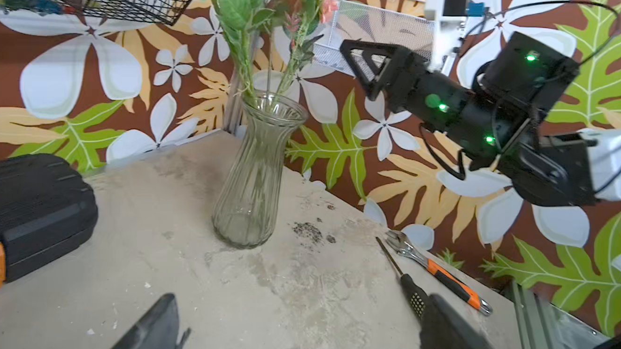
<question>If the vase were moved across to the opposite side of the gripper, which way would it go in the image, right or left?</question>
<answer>right</answer>
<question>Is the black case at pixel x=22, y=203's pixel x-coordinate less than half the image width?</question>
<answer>yes</answer>
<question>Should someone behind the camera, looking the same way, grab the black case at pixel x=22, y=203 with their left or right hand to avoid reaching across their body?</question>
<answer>left</answer>
